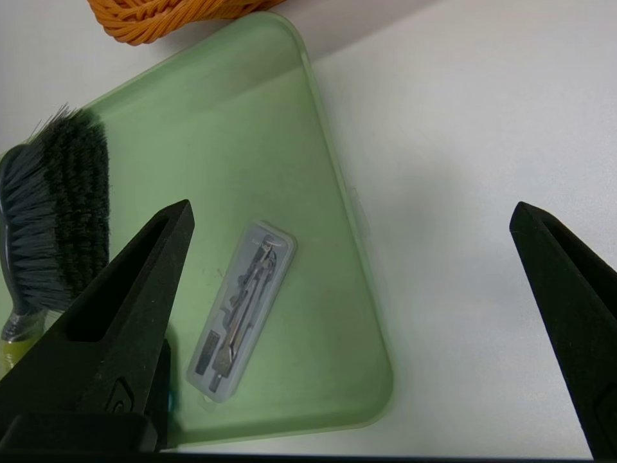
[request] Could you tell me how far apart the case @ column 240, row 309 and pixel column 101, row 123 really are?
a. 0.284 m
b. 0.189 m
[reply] b
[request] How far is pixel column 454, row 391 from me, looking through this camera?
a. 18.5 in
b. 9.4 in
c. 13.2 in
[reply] b
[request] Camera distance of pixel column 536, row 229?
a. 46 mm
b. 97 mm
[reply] b
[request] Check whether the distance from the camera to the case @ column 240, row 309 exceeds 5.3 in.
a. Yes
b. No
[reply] a
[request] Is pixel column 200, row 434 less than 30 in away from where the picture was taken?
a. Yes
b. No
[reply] a
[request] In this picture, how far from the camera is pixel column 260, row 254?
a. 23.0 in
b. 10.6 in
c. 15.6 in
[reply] b
